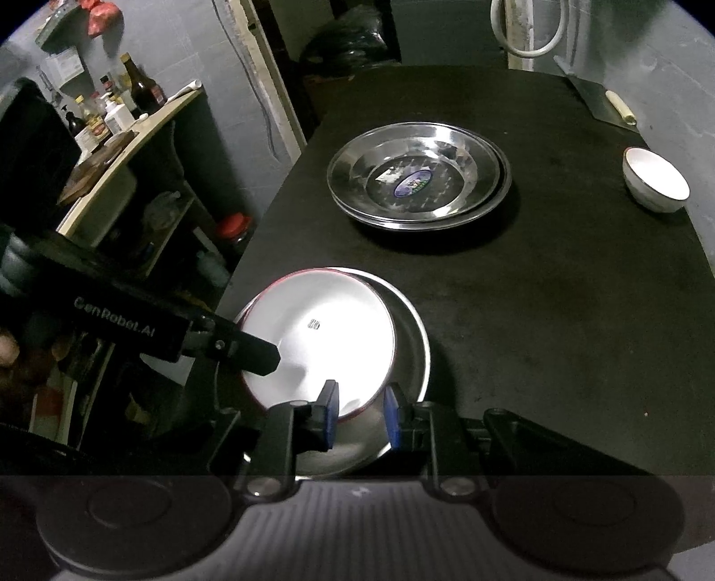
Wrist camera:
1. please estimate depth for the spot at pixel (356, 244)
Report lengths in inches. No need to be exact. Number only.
11
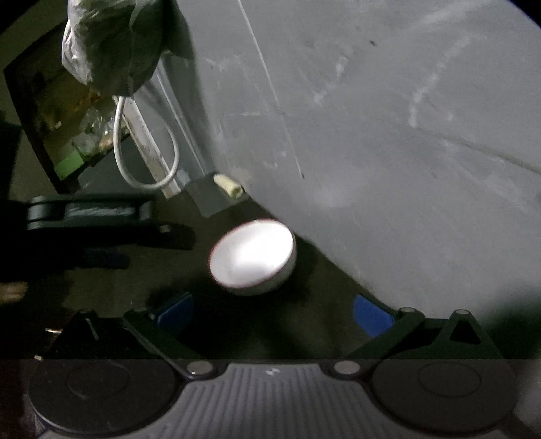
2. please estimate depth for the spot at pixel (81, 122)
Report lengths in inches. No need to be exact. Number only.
53
